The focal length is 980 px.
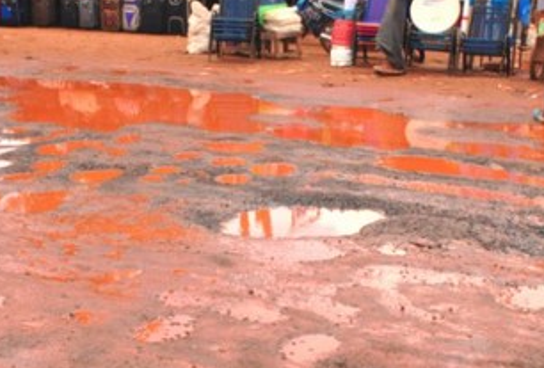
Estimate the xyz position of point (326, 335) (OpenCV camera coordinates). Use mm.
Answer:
(232, 647, 4192)

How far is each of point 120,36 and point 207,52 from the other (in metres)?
3.71

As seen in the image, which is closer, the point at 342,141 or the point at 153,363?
the point at 153,363

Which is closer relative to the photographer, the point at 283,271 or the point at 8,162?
the point at 283,271

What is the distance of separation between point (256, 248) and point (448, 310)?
4.24 feet

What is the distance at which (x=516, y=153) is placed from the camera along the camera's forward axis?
7954 mm

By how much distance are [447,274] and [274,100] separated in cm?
589

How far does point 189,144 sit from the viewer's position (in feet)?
26.7

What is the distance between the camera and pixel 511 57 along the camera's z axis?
41.7ft

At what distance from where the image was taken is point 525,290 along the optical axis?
475 centimetres

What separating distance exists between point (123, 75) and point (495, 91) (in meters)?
4.66

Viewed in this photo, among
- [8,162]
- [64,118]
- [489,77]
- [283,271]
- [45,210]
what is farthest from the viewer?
[489,77]

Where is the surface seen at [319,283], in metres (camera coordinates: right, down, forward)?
(0.23, 0.49, 4.82)

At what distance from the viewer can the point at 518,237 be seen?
5609 mm

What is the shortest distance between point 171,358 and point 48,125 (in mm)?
5390

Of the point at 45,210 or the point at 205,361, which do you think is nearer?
the point at 205,361

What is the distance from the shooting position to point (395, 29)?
1280cm

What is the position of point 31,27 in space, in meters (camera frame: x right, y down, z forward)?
(-4.75, -3.08, 19.53)

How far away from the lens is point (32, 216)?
5.97 m

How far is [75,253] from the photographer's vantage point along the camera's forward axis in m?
5.28

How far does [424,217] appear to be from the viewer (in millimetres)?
5976

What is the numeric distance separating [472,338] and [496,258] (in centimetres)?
113

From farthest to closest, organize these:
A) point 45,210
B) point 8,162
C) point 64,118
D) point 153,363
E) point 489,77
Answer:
1. point 489,77
2. point 64,118
3. point 8,162
4. point 45,210
5. point 153,363
